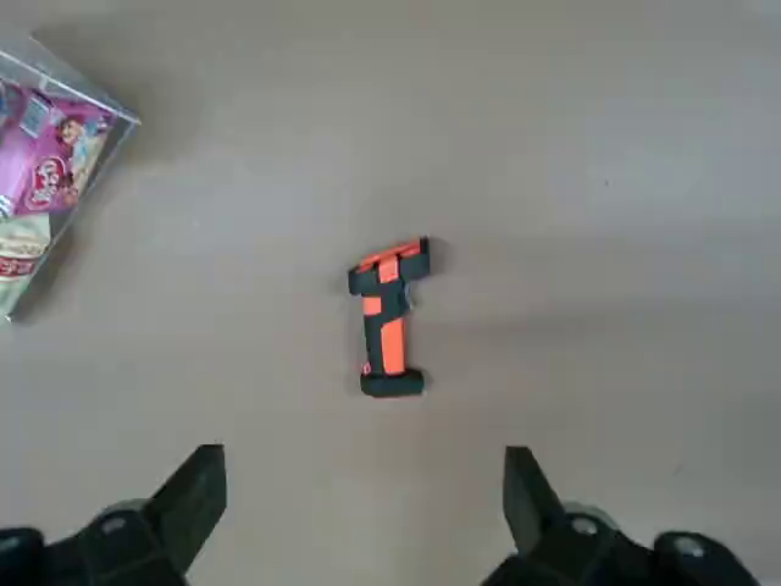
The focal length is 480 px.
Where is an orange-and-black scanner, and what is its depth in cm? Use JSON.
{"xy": [383, 274], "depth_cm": 54.8}
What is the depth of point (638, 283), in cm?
59.3
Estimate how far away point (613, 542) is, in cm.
9.2
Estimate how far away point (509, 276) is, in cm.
59.6
